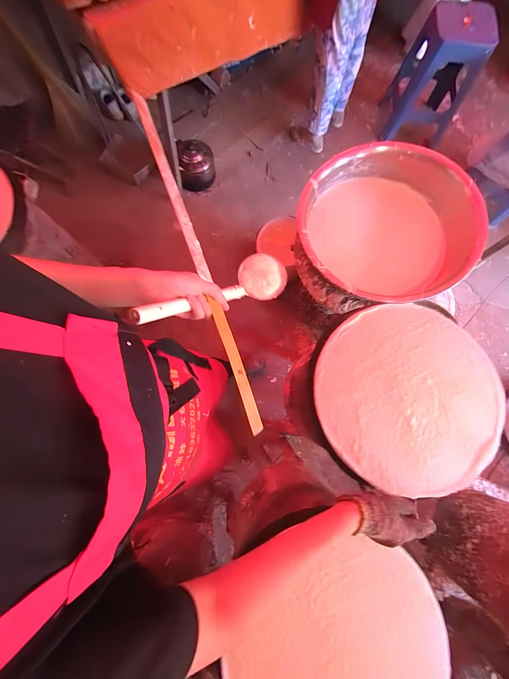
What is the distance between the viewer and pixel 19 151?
132.4cm

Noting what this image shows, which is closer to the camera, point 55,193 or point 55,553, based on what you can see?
point 55,553

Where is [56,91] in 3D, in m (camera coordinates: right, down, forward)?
(-0.991, -1.242, 1.331)

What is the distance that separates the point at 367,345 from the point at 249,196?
1.247m

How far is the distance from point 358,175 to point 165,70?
30.05 inches

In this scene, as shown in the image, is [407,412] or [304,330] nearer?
[407,412]

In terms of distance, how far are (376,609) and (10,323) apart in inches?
25.99

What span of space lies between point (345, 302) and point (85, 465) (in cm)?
80.4

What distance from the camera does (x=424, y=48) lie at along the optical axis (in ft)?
4.715

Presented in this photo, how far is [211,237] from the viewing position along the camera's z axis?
1.489 meters

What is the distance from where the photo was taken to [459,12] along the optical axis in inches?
48.47

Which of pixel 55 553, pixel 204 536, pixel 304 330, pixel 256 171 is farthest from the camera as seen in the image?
pixel 256 171

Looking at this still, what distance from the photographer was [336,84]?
125.0 centimetres

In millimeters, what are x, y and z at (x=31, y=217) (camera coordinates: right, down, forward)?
(-605, -329, 721)

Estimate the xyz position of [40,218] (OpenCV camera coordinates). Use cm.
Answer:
(-61.8, -34.8, 76.8)

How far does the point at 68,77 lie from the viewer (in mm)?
1336

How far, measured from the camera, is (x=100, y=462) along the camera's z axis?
223 millimetres

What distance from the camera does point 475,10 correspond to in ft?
4.010

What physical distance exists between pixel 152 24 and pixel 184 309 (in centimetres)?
106.0

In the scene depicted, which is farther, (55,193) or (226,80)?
(226,80)

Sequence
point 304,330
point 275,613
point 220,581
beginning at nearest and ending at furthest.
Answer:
point 220,581
point 275,613
point 304,330

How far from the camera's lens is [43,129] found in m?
1.335

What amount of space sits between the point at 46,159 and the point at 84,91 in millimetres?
434
